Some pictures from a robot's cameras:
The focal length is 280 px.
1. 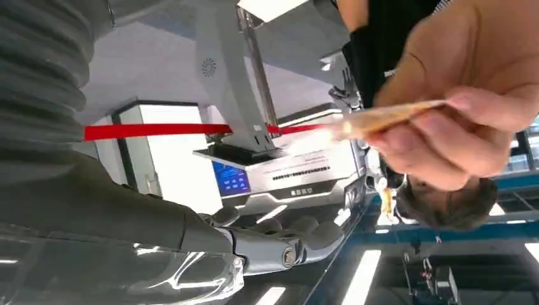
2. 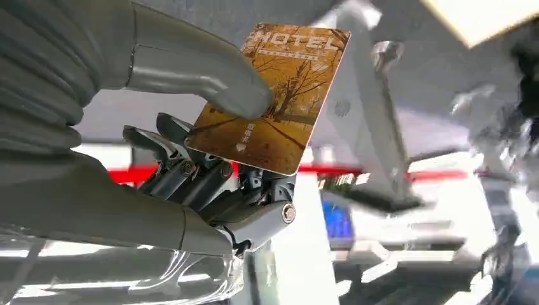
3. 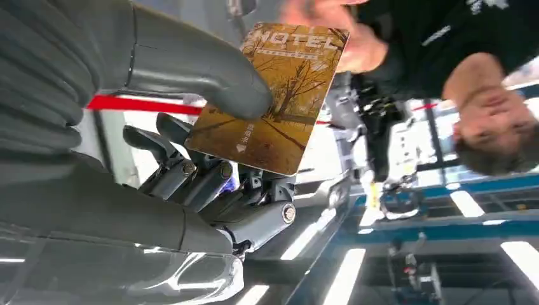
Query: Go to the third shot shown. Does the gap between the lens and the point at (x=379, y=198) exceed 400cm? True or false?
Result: False
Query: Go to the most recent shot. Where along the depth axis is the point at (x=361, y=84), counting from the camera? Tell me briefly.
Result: Around 187cm.
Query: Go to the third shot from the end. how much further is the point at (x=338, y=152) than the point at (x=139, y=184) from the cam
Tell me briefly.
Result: Estimated 493cm.
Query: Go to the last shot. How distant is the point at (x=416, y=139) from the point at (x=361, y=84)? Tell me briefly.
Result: Around 54cm.
